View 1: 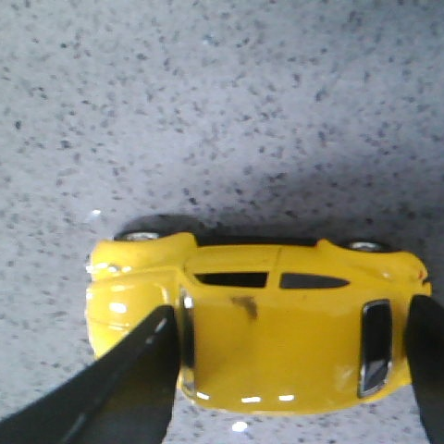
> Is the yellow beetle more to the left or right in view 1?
Right
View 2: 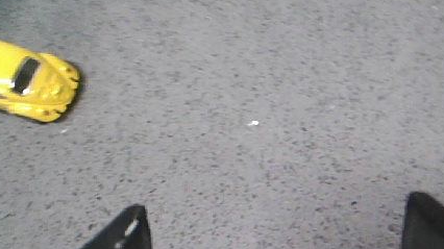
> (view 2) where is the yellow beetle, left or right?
Left
